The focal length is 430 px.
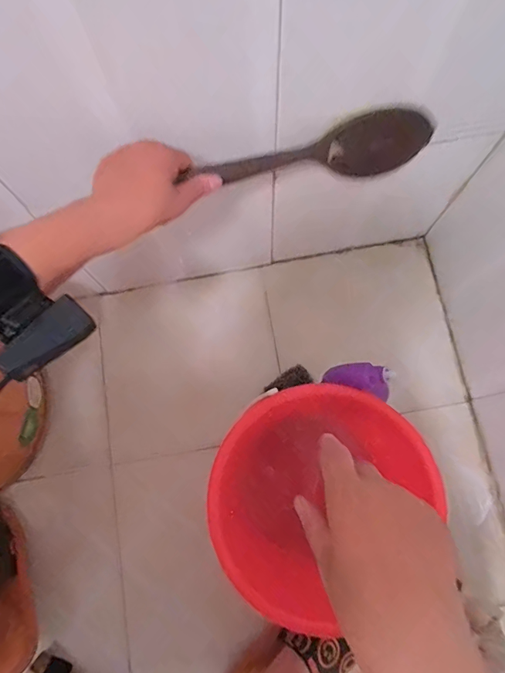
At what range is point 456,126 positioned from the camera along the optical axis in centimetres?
50.8

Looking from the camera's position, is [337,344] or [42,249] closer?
[42,249]

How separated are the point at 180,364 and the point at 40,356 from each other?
48.1 cm

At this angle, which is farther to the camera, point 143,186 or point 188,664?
point 188,664

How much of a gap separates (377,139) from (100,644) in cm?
80.3

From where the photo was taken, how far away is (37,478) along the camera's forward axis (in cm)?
72.3

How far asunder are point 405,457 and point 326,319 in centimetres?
34.5

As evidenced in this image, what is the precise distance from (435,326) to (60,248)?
619 millimetres

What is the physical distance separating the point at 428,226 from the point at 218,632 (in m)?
0.765

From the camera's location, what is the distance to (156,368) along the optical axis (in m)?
0.797

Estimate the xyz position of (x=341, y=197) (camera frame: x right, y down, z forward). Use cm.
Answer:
(12.8, -19.9, 62.2)

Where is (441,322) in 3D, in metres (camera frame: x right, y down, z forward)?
(0.324, -0.024, 0.744)

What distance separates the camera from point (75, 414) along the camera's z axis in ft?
2.499

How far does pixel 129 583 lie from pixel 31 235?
61.3 cm

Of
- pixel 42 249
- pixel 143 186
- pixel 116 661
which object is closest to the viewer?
pixel 42 249

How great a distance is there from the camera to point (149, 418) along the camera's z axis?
2.575ft

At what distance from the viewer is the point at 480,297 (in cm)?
64.9

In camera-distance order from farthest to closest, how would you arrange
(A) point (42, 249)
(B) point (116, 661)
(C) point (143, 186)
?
(B) point (116, 661) > (C) point (143, 186) > (A) point (42, 249)

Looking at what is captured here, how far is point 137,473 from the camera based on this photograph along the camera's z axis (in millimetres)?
763

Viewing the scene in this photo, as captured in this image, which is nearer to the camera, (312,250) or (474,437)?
(474,437)

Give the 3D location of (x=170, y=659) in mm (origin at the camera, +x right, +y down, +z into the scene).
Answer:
(-129, 507, 681)

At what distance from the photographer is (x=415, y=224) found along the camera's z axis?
29.06 inches

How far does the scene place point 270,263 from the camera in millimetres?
786
